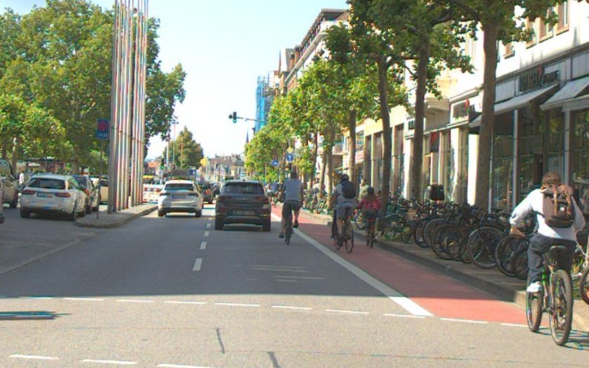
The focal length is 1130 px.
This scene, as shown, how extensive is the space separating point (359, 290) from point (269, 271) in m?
3.12

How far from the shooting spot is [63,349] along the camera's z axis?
10.1 metres

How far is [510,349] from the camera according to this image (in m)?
10.8

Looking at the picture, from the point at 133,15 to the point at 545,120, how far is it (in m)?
22.8

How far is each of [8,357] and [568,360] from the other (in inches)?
200

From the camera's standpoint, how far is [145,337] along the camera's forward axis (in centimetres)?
1110

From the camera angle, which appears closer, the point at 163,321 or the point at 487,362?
the point at 487,362

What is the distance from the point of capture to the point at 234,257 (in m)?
22.9

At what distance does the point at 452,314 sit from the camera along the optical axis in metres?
14.0

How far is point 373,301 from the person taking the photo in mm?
14939

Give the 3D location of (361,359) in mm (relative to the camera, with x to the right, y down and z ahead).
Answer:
(575, 1445, 9807)

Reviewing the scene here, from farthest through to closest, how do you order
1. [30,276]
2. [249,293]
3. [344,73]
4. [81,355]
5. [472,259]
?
[344,73]
[472,259]
[30,276]
[249,293]
[81,355]

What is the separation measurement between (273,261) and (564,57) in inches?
601

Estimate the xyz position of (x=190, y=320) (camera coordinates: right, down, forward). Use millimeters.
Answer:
(-1136, 1424, 12362)

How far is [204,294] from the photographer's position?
15.4m

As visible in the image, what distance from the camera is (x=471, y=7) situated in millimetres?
28738

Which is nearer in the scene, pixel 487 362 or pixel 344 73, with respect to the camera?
pixel 487 362

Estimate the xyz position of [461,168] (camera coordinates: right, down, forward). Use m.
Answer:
(6.94, -0.61, 47.59)

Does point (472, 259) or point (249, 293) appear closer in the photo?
point (249, 293)

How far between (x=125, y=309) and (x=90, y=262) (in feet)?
27.0

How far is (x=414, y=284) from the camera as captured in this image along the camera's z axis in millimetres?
18144

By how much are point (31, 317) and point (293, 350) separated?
378 centimetres

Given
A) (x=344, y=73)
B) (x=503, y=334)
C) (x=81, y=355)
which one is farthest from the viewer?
(x=344, y=73)
